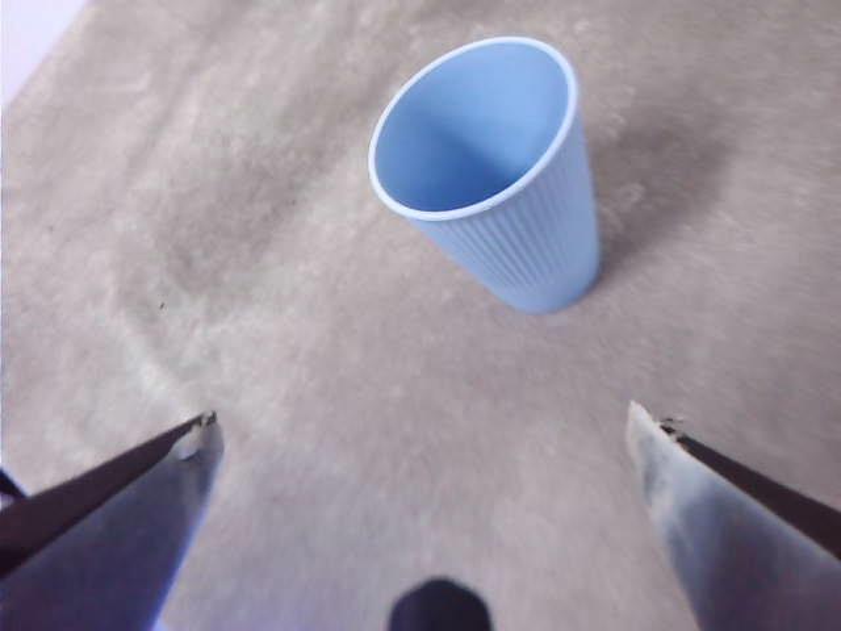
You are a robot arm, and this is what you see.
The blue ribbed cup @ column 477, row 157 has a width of 7.4 centimeters.
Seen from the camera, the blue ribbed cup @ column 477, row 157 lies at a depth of 26.3 centimeters.
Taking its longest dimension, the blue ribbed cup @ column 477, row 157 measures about 10.6 centimeters.
